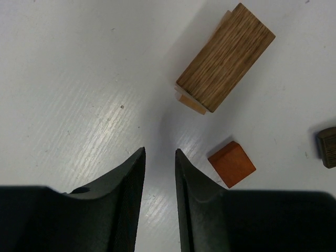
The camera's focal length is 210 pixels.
distance, fingertips to the reddish-brown cube near 231,164 (centimetres): 6.9
lens-to-wood block tower near 225,58 distance (centimetres): 12.1
sideways offset of the wood block tower near 225,58 from fingertips (centimetres): right 4.0
